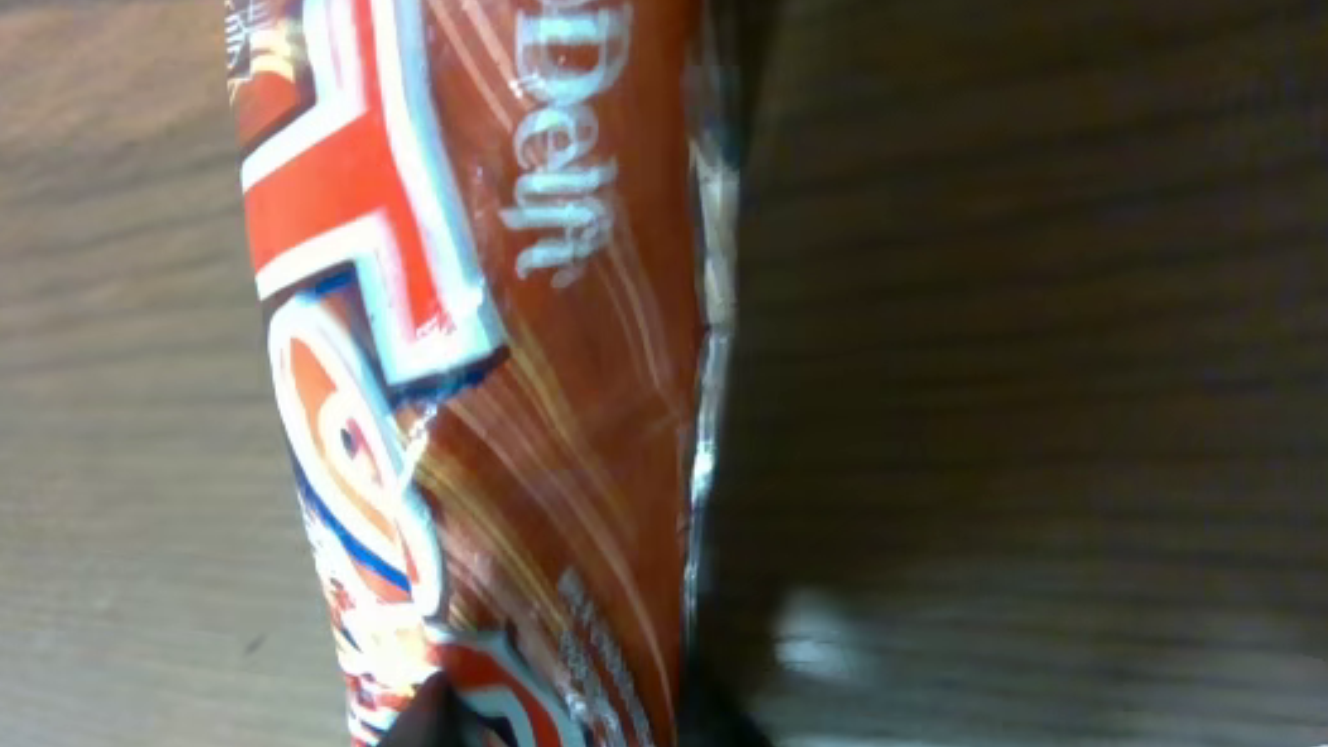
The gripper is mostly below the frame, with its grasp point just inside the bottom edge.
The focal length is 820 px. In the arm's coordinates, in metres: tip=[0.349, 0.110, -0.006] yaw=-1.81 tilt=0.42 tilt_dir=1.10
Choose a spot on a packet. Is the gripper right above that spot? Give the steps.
Packet: at (465, 112)
Going straight down, the gripper lands at: (549, 736)
Error right in the picture ~ -0.003 m
Error up in the picture ~ 0.067 m
Picture right, in the arm's axes = (cos(yaw), sin(yaw)) = (cos(-1.81), sin(-1.81)) = (-0.237, -0.972)
Picture up, in the arm's axes = (-sin(yaw), cos(yaw)) = (0.972, -0.237)
Move = error right * picture right + error up * picture up = -0.003 * (-0.237, -0.972) + 0.067 * (0.972, -0.237) = (0.066, -0.013) m
Goal = tip + move = (0.349, 0.110) + (0.066, -0.013) = (0.415, 0.097) m
Distance to move = sqrt(0.066**2 + (-0.013)**2) = 0.067 m
Lined up (within 0.02 m)? 0.067 >= 0.02, so no
